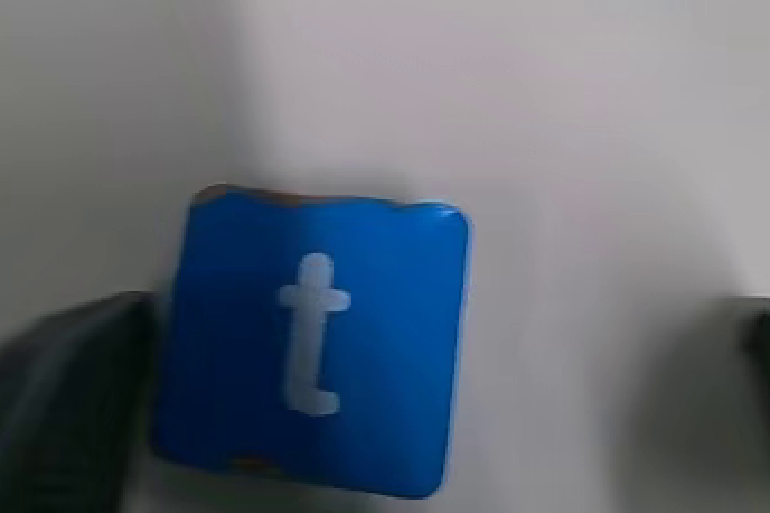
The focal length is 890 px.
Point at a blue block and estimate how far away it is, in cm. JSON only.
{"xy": [314, 321], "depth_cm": 9.1}
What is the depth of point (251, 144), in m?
0.116
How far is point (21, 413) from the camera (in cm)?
6.9
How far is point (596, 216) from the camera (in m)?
0.108
